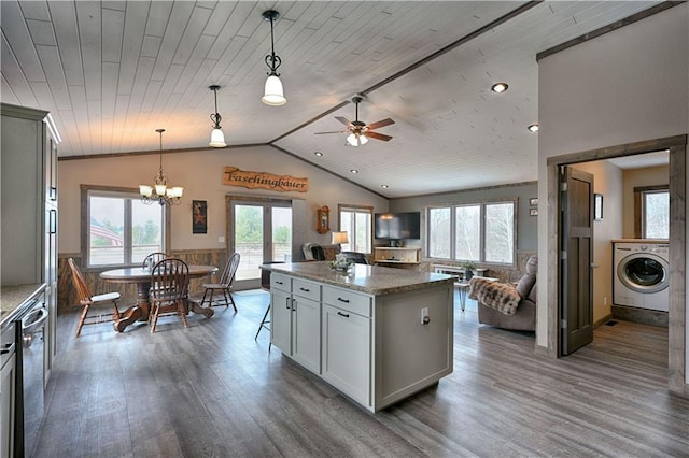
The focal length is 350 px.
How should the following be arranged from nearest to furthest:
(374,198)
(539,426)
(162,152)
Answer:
(539,426)
(162,152)
(374,198)

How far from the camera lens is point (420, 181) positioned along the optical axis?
331 inches

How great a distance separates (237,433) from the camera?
2.25 metres

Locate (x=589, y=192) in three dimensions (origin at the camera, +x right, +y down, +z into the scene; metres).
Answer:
(2.81, -0.41, 4.00)

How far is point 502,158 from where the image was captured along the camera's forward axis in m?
6.37

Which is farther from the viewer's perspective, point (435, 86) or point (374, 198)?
point (374, 198)

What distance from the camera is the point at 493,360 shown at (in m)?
3.49

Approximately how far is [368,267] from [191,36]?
8.22 ft

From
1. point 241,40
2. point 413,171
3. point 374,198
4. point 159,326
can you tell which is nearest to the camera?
point 241,40

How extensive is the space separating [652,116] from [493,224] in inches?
210

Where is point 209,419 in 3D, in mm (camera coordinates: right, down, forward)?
(-935, 1323, 2414)

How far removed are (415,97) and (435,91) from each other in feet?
1.01

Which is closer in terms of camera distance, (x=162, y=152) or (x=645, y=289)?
(x=645, y=289)

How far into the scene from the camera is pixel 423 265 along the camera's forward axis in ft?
31.0

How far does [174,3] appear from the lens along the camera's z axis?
7.04 feet

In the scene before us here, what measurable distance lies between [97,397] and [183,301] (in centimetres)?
257

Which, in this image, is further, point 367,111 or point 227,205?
point 227,205

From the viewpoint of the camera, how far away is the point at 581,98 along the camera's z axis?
3.31 m

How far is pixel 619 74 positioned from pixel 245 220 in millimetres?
6618

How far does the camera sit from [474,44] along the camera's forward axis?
3.51m

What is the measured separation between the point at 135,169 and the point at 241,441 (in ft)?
18.9

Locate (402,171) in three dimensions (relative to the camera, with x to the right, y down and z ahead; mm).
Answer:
(1316, -1316, 7969)

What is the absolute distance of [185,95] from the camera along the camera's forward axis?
379 cm
